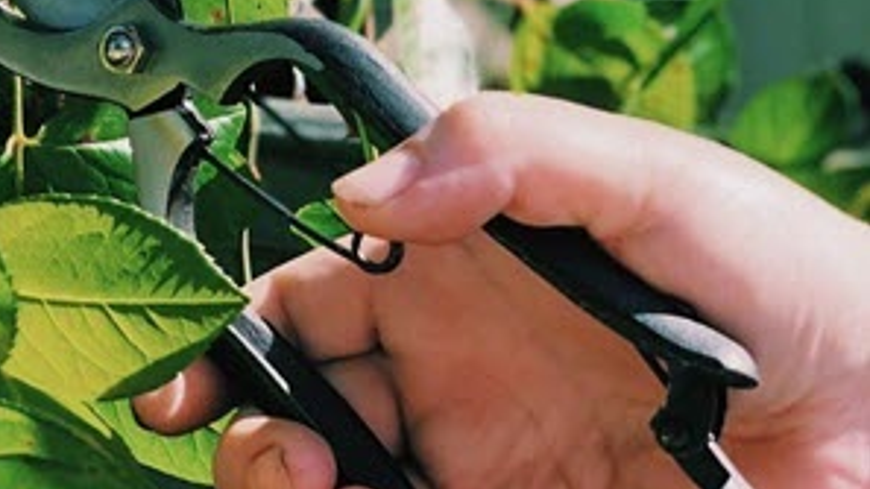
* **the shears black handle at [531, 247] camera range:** 27.2 inches.
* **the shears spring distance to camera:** 28.5 inches.
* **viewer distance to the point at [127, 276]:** 24.3 inches.
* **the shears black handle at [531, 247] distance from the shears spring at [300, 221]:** 2.2 inches.
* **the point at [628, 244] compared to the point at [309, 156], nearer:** The point at [628, 244].
